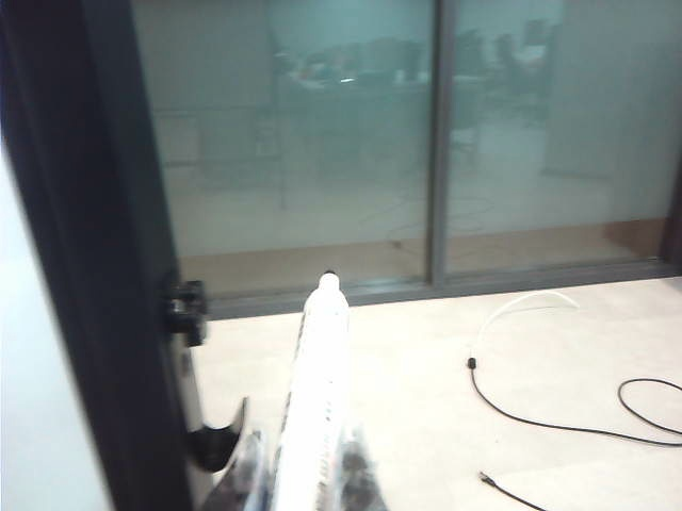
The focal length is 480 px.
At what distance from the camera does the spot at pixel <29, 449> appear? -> 0.18 m
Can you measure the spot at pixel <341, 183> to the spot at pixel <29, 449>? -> 1.66 m
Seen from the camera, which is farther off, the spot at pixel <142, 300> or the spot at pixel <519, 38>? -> the spot at pixel <519, 38>
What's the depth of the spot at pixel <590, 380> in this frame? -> 1.50 m
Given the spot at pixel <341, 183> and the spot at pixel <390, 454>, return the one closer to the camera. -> the spot at pixel <390, 454>
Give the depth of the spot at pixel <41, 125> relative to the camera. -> 0.12 m
